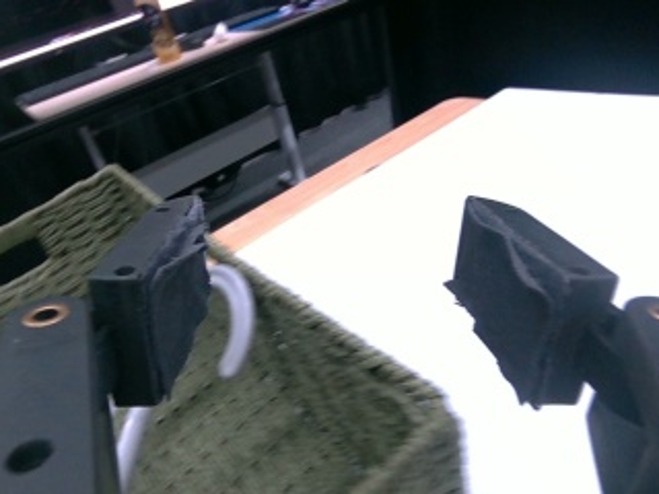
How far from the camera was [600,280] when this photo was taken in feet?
0.246

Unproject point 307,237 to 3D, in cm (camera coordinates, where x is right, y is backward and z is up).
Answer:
(-2.2, -44.8, 0.9)

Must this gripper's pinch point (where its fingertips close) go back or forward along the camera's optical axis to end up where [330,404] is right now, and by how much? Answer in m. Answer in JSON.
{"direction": "forward", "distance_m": 0.098}

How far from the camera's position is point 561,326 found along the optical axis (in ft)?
0.256

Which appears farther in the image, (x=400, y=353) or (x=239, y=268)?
(x=400, y=353)

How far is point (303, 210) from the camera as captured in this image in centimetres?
52.4

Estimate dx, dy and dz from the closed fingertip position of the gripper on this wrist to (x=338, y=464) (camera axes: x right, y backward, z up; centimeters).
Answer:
(0.1, -12.7, -11.1)

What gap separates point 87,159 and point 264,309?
1482mm

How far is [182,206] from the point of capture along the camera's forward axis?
0.101 m

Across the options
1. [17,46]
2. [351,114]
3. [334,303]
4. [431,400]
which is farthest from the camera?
[351,114]

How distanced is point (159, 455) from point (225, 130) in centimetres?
166.4

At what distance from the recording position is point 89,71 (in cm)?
133.4

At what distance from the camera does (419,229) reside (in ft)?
1.374

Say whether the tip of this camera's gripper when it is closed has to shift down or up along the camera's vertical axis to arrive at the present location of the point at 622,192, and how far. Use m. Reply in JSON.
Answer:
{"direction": "up", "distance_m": 0.054}

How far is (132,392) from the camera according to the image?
0.079 metres

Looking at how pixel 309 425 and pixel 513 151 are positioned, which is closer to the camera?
pixel 309 425

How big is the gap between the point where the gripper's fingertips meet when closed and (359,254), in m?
0.293

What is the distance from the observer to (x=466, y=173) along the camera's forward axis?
491mm

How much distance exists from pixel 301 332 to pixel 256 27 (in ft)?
4.526

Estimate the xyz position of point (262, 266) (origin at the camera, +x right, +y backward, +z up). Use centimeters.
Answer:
(-6.4, -42.3, -1.9)

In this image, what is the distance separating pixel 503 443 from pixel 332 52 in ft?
8.160

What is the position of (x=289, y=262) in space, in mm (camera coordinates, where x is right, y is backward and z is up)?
(-38, -418, -14)

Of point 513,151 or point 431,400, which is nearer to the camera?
point 431,400

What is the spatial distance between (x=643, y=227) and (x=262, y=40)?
1064 millimetres

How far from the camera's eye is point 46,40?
4.317 ft

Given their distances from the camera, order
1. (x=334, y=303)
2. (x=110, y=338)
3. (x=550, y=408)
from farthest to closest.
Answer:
1. (x=334, y=303)
2. (x=550, y=408)
3. (x=110, y=338)

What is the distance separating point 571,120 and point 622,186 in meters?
0.170
